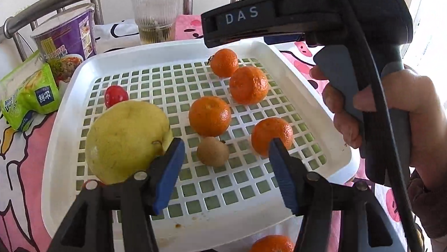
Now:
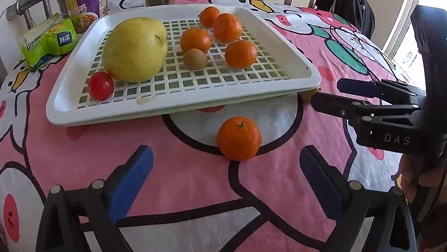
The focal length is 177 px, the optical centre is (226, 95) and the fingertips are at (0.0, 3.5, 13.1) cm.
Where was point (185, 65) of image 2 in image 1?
[200, 159]
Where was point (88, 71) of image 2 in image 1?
[77, 153]
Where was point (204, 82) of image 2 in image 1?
[227, 183]
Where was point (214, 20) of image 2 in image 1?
[231, 72]
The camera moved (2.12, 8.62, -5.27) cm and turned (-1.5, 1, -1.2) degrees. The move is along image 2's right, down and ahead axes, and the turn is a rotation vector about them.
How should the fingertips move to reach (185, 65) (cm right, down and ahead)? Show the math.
Match in image 1: (200, 159)
Lens distortion: small
Corrected for the turn = (200, 159) rotated by (1.5, -1, 1.2) degrees = (196, 153)
Disparity in y = 153 - 65 = 88 px
Pixels from centre = 153 - 95 = 58 px
Depth = (focal length * move down - pixels from centre * move ahead) / disparity = (177 * 8.62 - 58 * (-5.27)) / 88 = (1525.74 - (-305.66)) / 88 = 1831.4 / 88 = 20.8 cm
Right of the camera: about -4.9 cm
Down from the camera: about -3.7 cm
Offset = (right, down, depth) - fingertips = (-4.9, -3.7, 20.8) - (0.0, 3.5, 13.1) = (-4.9, -7.2, 7.7) cm
Is that point where the fingertips would close? no
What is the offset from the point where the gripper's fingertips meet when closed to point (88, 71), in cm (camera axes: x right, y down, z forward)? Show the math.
Match in image 1: (77, 153)
Lens distortion: too large to triangulate
Depth: about 18.2 cm
Right of the camera: about -18.3 cm
Down from the camera: about -3.3 cm
Offset = (right, down, depth) - fingertips = (-18.3, -3.3, 18.2) - (0.0, 3.5, 13.1) = (-18.3, -6.8, 5.1) cm
Is that point where the fingertips would close? no
